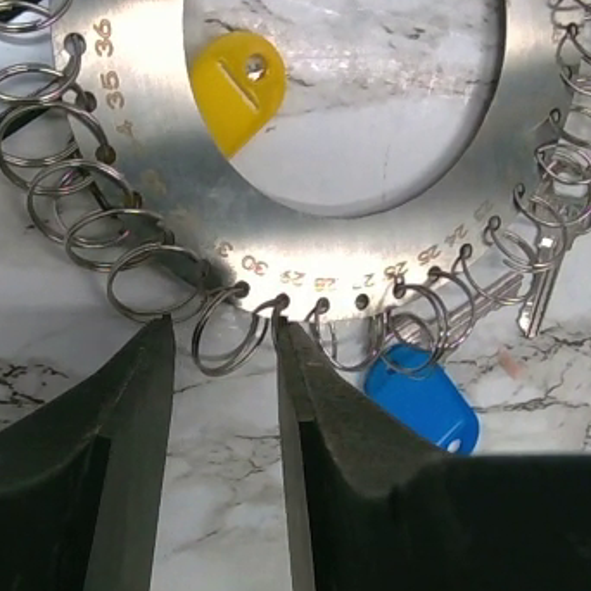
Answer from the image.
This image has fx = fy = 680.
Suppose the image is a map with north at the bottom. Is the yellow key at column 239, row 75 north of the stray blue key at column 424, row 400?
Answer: no
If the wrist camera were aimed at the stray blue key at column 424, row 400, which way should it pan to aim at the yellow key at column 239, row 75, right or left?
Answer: left
